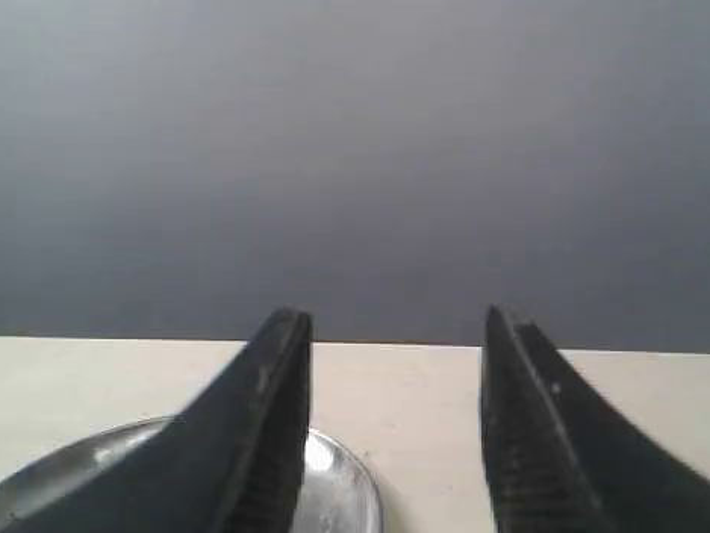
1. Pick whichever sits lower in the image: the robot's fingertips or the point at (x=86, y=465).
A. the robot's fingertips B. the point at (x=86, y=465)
B
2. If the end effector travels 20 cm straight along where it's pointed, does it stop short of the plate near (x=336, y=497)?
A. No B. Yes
B
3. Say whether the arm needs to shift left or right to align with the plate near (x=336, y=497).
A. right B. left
B
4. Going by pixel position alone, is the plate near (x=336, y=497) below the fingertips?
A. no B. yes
B
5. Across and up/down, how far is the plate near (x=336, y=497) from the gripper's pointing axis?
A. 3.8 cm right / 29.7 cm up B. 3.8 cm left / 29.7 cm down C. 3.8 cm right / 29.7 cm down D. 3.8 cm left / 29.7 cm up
B
